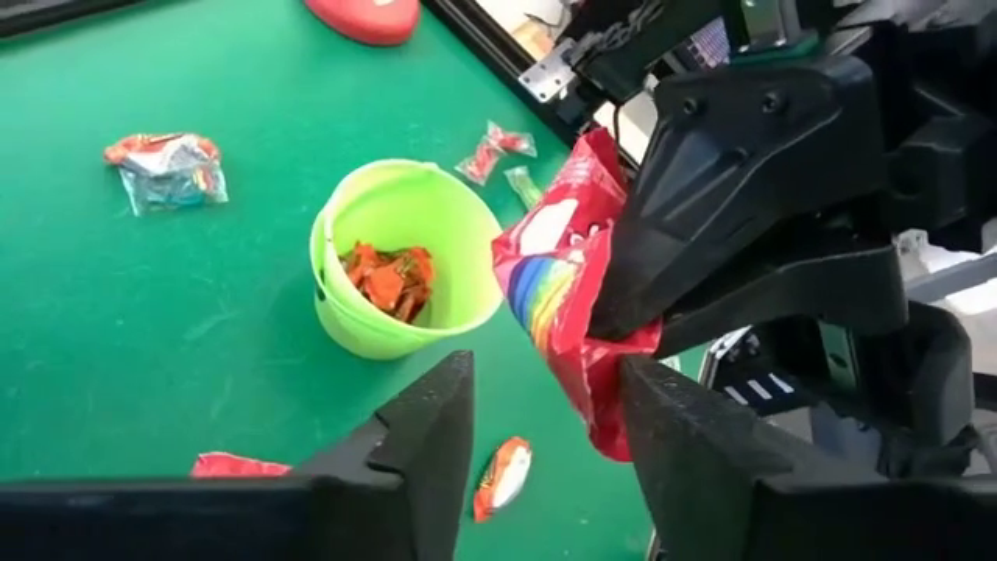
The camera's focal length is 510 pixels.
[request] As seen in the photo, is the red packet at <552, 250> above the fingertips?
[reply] yes
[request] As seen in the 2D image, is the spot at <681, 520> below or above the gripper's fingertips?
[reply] below
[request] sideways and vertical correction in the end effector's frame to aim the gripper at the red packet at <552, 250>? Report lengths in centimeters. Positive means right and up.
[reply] +0.2, +2.1
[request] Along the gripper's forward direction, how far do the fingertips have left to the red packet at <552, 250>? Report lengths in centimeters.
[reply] 2.3
